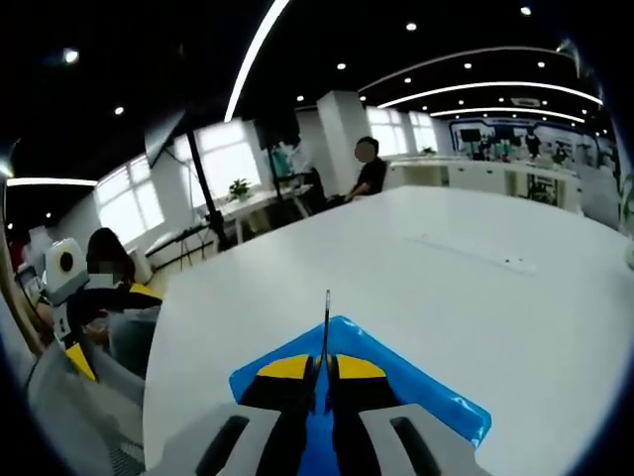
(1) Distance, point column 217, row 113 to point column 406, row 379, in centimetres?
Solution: Approximately 459.2 cm.
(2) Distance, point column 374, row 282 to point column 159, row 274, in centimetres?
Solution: Approximately 425.4 cm.
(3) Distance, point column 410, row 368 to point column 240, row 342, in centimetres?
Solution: Approximately 22.3 cm.
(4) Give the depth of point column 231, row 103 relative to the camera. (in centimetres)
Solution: Around 261.1 cm.
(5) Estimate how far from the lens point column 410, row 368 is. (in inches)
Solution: It's roughly 4.8 in from the lens.
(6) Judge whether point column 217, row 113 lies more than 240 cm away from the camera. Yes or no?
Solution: yes
